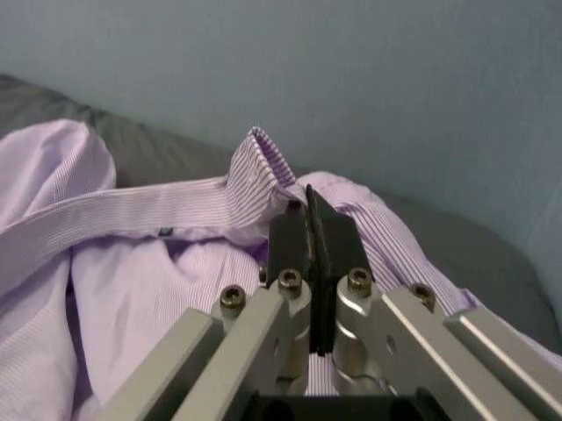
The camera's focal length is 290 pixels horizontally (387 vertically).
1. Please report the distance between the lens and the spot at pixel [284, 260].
4.2 in
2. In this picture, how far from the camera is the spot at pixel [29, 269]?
9.6 in
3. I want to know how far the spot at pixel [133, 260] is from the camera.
10.3 in
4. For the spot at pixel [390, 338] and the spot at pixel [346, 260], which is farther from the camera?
the spot at pixel [346, 260]
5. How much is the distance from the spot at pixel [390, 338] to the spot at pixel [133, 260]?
9.7 in
